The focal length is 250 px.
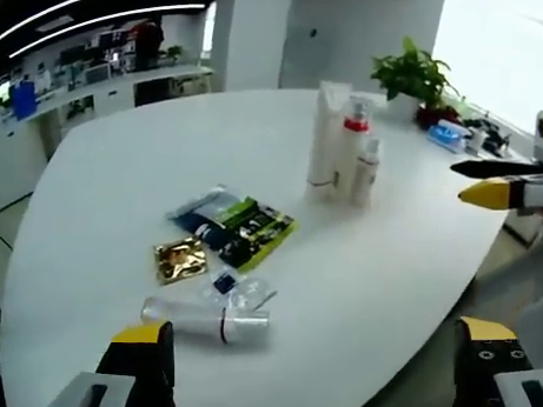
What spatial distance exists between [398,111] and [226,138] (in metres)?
0.748

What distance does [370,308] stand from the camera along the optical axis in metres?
0.234

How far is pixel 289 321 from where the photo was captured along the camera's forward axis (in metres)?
0.225

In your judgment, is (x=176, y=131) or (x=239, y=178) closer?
(x=239, y=178)

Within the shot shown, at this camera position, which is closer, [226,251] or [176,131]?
[226,251]

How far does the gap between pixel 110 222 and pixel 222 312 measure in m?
0.252

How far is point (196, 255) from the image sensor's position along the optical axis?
0.943 ft

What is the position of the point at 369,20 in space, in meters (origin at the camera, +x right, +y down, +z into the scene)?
(0.985, -2.081, 2.075)

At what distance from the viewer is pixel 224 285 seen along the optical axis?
25.6 cm

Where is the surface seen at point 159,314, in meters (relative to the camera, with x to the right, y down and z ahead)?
(-0.106, 0.098, 0.195)

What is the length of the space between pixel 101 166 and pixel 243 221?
0.399 metres

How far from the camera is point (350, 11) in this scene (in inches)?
86.36

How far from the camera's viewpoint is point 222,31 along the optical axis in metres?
2.298

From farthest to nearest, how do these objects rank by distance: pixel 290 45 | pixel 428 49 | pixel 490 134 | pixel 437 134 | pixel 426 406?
pixel 290 45 → pixel 428 49 → pixel 490 134 → pixel 437 134 → pixel 426 406

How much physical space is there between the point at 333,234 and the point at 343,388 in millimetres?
205

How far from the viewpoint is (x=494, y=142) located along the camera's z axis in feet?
2.956

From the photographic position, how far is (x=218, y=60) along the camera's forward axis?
2.520 metres

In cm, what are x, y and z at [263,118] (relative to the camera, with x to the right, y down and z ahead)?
(-3.1, -26.8, 75.4)

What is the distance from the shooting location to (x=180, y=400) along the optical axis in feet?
0.499

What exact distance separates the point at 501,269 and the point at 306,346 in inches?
10.86

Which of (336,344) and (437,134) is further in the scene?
(437,134)

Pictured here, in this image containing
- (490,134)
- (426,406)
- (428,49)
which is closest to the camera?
(426,406)

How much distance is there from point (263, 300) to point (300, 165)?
12.34 inches
